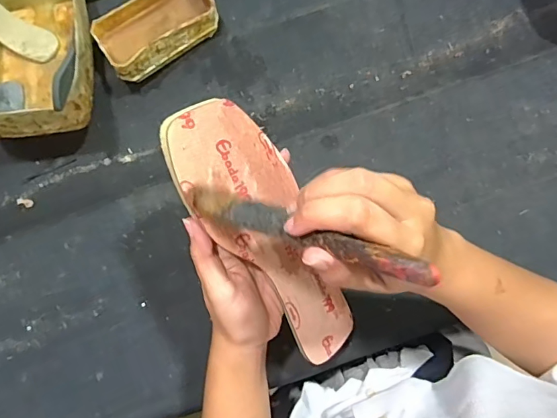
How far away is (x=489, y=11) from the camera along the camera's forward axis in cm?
56.1

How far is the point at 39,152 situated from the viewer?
0.54 meters

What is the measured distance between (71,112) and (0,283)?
0.19m

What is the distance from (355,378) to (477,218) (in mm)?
198

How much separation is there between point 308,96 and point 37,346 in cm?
38.6

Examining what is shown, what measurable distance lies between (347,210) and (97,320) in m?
0.34

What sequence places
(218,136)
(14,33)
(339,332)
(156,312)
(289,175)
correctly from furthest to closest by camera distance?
(14,33) > (156,312) > (339,332) > (289,175) > (218,136)

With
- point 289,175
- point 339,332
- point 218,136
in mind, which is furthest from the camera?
point 339,332

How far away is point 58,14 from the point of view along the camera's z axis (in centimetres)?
53.6

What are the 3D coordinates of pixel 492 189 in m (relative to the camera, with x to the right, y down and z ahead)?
(0.217, -0.019, 0.478)

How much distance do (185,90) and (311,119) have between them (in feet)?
0.49

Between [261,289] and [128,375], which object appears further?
[128,375]

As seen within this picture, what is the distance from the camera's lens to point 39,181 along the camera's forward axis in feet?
1.76

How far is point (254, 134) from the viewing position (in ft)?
1.10

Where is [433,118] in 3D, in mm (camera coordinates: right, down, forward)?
(163, -95, 498)

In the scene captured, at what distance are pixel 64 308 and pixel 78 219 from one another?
0.09 m

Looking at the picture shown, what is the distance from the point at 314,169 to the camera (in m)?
0.49

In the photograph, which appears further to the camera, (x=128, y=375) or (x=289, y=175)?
(x=128, y=375)

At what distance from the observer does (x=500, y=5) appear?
1.851 feet

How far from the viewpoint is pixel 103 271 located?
470 mm

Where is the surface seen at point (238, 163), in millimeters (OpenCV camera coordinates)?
(-28, -31, 325)

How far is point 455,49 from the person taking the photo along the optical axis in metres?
0.56

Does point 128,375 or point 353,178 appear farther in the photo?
point 128,375
